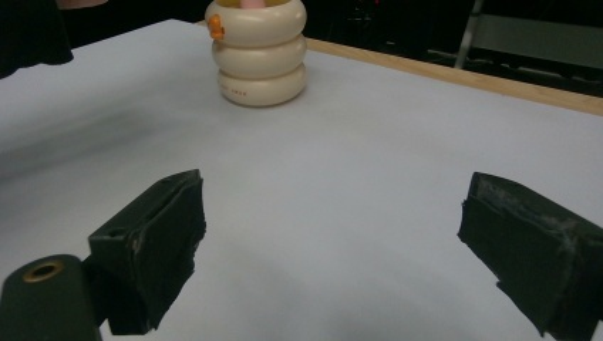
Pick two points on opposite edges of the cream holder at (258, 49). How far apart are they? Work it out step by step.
Physical span ≈ 9.5 cm
Opposite edges: (212, 53), (305, 53)
Span in the image = 305 - 212 = 93 px
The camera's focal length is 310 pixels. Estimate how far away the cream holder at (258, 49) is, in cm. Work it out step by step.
Distance from the camera = focal length * physical span / span in the image = 310 * 9.5 / 93 = 31.7 cm
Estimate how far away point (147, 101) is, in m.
0.359
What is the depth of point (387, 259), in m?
0.195
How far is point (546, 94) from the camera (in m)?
0.388
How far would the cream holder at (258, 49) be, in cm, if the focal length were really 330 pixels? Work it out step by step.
Distance from the camera = focal length * physical span / span in the image = 330 * 9.5 / 93 = 33.7 cm
